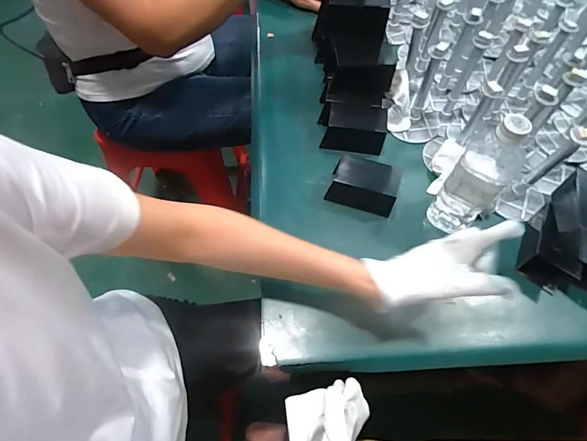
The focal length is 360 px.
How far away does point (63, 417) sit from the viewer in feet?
0.929

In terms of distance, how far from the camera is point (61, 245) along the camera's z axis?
0.296m

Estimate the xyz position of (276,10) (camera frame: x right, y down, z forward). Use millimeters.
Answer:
(-40, -498, 861)

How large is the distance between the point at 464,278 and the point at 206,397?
1.851 ft

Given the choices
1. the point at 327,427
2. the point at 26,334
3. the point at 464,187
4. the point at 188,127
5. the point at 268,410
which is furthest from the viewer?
the point at 188,127

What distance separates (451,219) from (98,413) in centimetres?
48.7

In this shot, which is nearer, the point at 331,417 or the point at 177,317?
the point at 331,417

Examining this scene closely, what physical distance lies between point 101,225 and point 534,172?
565 mm

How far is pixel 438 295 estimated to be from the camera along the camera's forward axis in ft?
1.274

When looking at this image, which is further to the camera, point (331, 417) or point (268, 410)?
point (268, 410)

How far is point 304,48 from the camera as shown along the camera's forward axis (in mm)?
774

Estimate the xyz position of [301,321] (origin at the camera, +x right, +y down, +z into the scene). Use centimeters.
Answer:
(1.1, 13.5, 48.7)

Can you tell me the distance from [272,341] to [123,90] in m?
0.628

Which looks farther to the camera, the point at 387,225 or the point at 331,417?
the point at 387,225

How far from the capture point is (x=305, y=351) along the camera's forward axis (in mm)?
466

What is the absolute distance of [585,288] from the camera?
504mm

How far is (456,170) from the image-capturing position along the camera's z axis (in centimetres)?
45.5

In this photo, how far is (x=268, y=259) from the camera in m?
0.425

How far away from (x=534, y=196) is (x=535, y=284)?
6.01 inches

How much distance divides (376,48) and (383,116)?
0.105m

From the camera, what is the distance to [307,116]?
67.4 cm

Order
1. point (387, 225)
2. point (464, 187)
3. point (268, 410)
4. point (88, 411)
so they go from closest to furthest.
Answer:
point (88, 411) < point (464, 187) < point (387, 225) < point (268, 410)

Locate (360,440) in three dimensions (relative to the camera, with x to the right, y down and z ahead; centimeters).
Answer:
(13.9, 45.6, 75.6)
